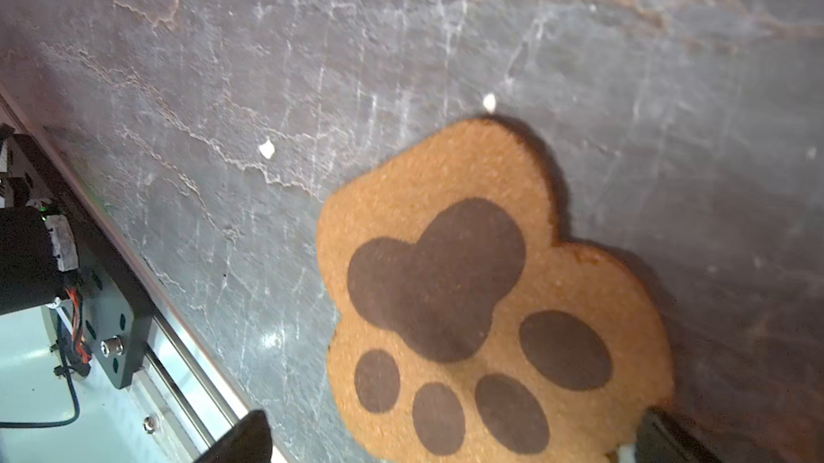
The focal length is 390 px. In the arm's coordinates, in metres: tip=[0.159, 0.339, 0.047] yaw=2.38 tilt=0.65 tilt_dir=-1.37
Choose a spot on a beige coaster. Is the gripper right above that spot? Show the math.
Beige coaster: at (499, 351)
Going straight down, the gripper lands at: (493, 379)
Error right in the image ≈ 0.002 m
Error up in the image ≈ 0.008 m
Image right, in the arm's axes = (cos(yaw), sin(yaw)) = (cos(2.38), sin(2.38)) = (-0.724, 0.690)
Image up, in the arm's axes = (-sin(yaw), cos(yaw)) = (-0.690, -0.724)
Move = error right * image right + error up * image up = 0.002 * (-0.724, 0.690) + 0.008 * (-0.690, -0.724) = (-0.007, -0.004) m
Goal = tip + move = (0.159, 0.339) + (-0.007, -0.004) = (0.152, 0.335) m
Length of the move = sqrt((-0.007)^2 + (-0.004)^2) = 0.008 m
Lined up (within 0.02 m)? 0.008 < 0.02, so yes
